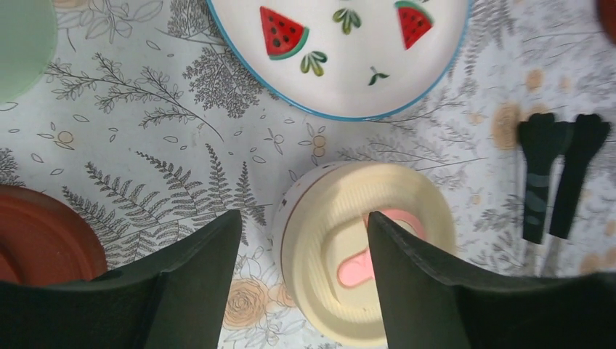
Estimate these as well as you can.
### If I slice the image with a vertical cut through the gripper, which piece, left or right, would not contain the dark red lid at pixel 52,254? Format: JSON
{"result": "right"}

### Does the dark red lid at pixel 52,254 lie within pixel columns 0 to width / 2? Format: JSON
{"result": "yes"}

